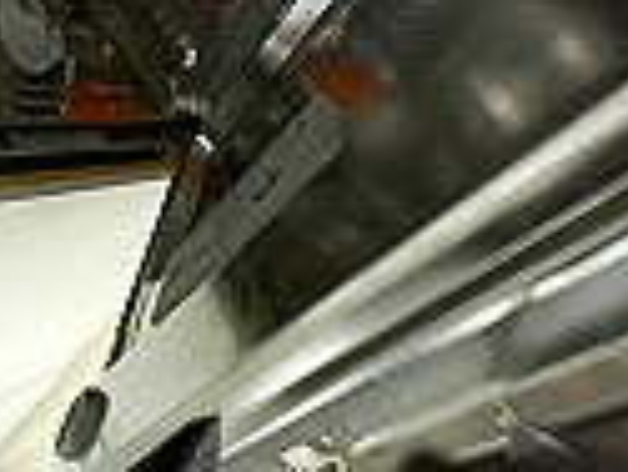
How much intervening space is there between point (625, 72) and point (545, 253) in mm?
58

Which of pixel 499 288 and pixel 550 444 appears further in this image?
pixel 499 288

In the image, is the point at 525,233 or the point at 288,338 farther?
the point at 288,338

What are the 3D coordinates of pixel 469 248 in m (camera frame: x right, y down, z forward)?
(0.054, 0.004, 0.161)

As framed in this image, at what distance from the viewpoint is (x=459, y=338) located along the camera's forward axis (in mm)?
165

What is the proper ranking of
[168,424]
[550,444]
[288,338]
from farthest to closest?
[168,424]
[288,338]
[550,444]

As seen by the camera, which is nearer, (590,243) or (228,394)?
(590,243)

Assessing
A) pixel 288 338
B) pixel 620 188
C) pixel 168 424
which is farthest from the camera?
pixel 168 424

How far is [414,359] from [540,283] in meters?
0.055

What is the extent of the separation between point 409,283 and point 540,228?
4.9 centimetres

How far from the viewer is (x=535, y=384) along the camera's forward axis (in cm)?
16.0

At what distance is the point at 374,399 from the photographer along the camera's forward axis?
192mm

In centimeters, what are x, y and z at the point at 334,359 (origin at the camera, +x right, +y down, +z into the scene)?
(0.8, 5.3, 19.5)

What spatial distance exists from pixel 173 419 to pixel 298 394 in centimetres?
11.1

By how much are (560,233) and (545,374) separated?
5.0 centimetres

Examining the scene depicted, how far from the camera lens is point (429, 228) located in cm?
17.3

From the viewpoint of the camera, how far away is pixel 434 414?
0.185 m

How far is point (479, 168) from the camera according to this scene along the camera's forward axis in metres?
0.166

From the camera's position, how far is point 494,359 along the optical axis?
0.163 meters

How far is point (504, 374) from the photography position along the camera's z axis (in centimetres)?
16.4

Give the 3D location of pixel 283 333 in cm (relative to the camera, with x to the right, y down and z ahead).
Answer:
(-1.4, 4.6, 21.2)

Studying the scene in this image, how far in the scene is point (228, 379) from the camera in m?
0.233

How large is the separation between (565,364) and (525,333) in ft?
0.053
